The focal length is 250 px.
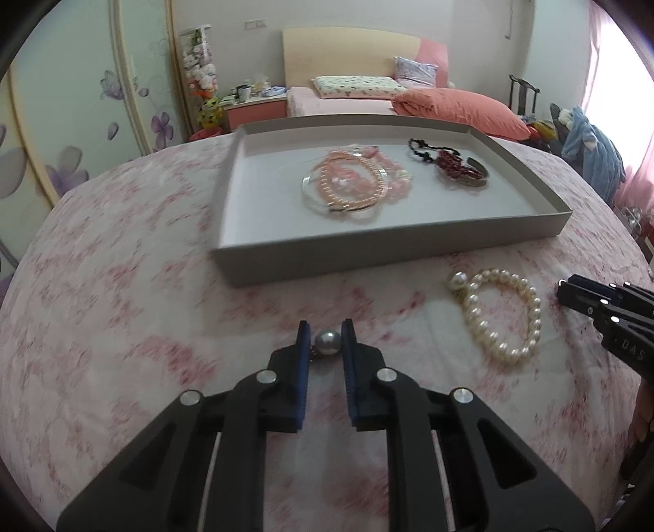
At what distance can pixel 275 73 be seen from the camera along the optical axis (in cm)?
158.5

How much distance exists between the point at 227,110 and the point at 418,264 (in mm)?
1919

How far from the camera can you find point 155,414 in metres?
0.09

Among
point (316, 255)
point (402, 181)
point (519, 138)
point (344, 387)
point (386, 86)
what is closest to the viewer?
point (344, 387)

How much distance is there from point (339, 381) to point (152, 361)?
0.11 metres

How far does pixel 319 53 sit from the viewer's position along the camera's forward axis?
1.47 m

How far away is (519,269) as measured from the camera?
15.8cm

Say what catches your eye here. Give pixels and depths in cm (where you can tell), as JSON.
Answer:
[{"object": "grey pearl", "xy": [328, 341], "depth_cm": 11.6}, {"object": "white pearl bracelet", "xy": [502, 319]}, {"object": "metal cuff", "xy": [473, 181], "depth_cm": 22.2}, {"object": "grey tray", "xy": [388, 249], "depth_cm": 14.5}, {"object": "single large pearl", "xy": [457, 280], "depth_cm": 14.2}]

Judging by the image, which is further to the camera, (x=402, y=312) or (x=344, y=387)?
(x=402, y=312)

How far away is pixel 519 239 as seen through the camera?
0.17 m

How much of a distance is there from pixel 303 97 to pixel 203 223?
170.3 cm

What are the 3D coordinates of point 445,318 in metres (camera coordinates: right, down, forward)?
(0.071, 0.030, 0.135)

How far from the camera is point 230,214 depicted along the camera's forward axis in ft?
0.58

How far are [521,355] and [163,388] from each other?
0.679 ft

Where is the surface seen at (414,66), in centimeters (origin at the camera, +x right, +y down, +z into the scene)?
(74.8, -169.5, 151.7)

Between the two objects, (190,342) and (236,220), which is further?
(236,220)

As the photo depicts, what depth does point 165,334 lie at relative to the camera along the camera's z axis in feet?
0.41

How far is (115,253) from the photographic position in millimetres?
169
